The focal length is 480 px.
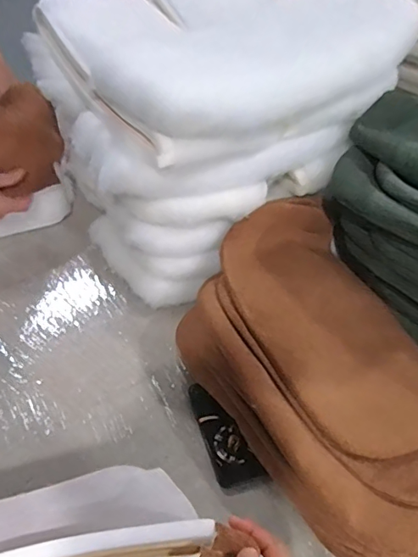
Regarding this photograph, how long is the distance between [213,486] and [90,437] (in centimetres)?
19.3

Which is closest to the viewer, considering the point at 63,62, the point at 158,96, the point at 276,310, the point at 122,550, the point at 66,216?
the point at 122,550

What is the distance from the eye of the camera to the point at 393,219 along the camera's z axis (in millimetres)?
681

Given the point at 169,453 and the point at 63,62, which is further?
the point at 63,62

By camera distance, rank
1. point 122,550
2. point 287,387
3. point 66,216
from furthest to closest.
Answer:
point 66,216
point 287,387
point 122,550

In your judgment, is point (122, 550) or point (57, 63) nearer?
point (122, 550)

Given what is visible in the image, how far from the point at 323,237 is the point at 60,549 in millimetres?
690

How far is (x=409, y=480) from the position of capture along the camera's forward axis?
0.577 metres

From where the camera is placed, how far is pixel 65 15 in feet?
2.711

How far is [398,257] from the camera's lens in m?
0.720

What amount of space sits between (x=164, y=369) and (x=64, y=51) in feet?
1.772

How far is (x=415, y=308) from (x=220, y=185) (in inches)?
13.15

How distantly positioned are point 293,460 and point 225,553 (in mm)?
198

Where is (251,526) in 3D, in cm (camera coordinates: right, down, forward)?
(4.2, 24.5, 45.3)

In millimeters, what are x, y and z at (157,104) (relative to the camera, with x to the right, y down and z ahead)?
(-63, -202, 596)

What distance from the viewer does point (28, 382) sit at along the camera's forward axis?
2.418 feet

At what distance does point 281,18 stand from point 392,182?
0.985 ft

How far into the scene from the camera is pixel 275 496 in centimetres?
63.7

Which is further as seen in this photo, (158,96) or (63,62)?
(63,62)

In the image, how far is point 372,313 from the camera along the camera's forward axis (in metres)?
0.786

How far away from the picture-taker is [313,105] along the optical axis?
2.321 ft

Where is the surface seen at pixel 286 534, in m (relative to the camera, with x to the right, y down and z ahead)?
(0.101, 0.336, 0.605)

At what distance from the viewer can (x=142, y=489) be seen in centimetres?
45.6
